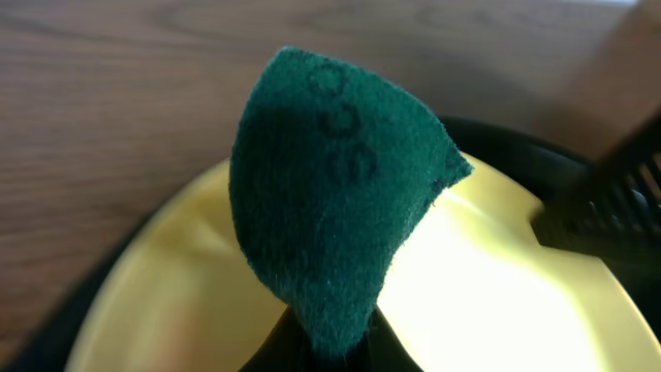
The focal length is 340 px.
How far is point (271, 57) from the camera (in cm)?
23.4
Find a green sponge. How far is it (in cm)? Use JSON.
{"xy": [347, 160], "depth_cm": 6.8}
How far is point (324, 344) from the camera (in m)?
0.07
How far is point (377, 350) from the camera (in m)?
0.06
